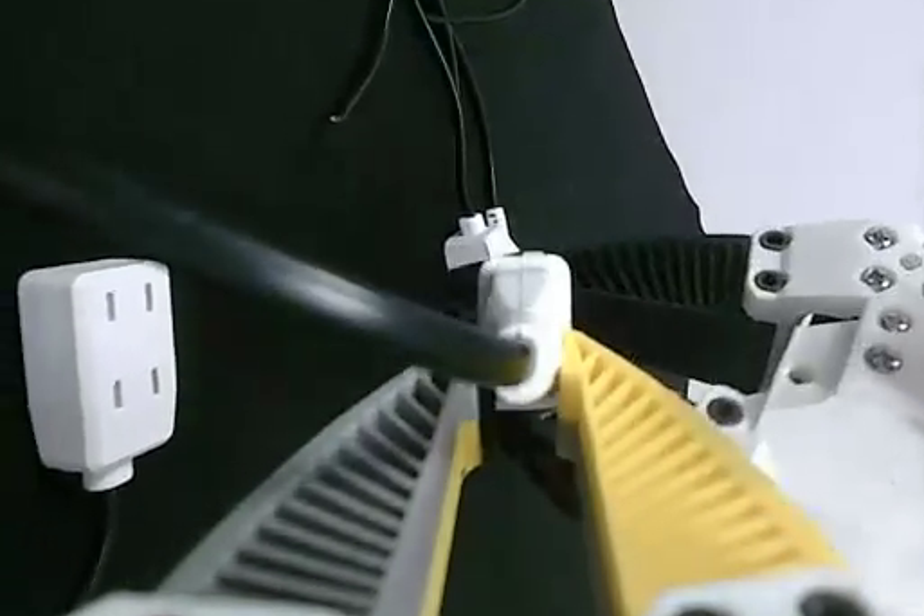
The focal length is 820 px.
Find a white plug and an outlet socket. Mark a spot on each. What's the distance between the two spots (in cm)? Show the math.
White plug: at (525, 310), depth ≈ 11.9 cm
Outlet socket: at (99, 364), depth ≈ 19.3 cm
Gap in the image plane ≈ 10.5 cm
Depth gap = 19.3 - 11.9 = 7.4 cm
Distance = sqrt(gap in the image plane^2 + depth gap^2) = sqrt(10.5^2 + 7.4^2) = 12.8 cm
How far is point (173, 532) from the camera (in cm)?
23.5
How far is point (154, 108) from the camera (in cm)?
23.4
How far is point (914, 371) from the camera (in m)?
0.129
